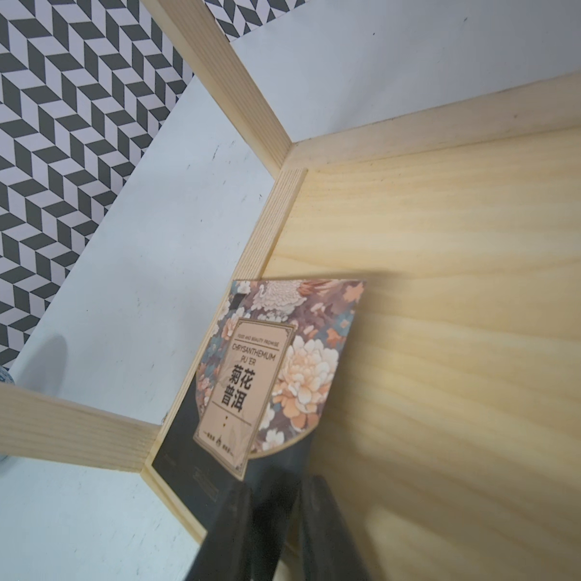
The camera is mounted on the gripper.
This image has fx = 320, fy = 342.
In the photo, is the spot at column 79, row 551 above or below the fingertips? below
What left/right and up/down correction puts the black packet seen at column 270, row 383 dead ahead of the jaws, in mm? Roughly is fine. right 7 mm, then up 13 mm
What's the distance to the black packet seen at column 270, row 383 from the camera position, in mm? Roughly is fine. 113 mm
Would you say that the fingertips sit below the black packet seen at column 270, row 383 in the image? yes
